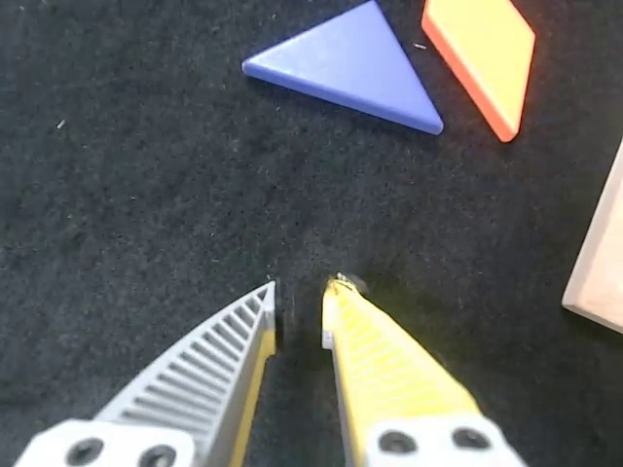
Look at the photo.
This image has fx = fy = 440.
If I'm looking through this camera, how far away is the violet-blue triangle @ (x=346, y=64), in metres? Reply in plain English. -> 0.136 m.
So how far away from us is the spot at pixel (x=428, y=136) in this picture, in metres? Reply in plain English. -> Looks like 0.142 m.
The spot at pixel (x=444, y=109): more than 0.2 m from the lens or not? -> No
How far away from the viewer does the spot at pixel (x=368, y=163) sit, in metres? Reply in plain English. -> Maybe 0.141 m.
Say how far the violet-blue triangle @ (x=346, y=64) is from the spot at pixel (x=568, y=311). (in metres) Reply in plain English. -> About 0.101 m.
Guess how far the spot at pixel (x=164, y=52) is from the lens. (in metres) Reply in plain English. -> About 0.149 m from the camera.
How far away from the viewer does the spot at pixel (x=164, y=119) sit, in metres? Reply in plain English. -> Somewhere near 0.146 m.
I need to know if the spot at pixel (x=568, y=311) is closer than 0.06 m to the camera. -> No
